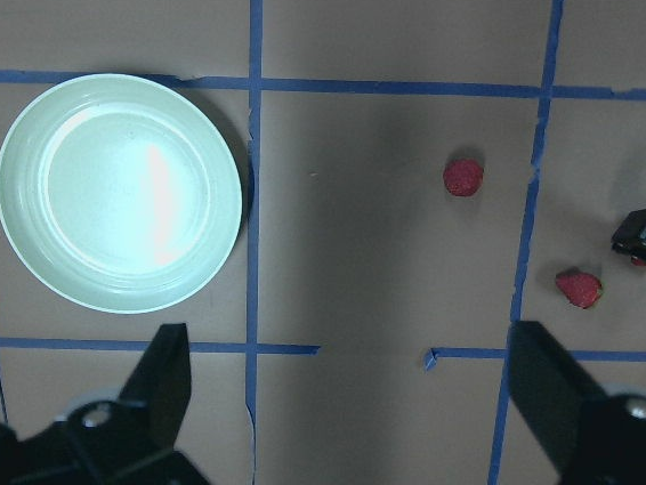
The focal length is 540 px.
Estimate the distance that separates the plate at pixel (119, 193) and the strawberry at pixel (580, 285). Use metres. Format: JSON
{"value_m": 0.396}
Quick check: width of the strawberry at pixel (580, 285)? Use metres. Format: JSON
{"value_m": 0.036}
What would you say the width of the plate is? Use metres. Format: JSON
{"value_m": 0.195}
